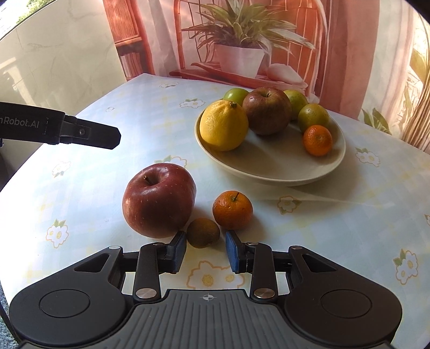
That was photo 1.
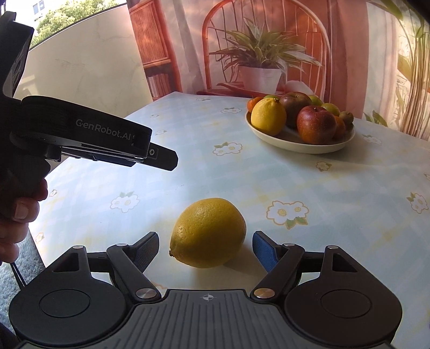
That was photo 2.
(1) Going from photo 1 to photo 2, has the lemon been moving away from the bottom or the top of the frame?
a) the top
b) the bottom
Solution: a
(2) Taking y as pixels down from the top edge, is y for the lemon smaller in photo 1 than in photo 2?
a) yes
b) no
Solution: a
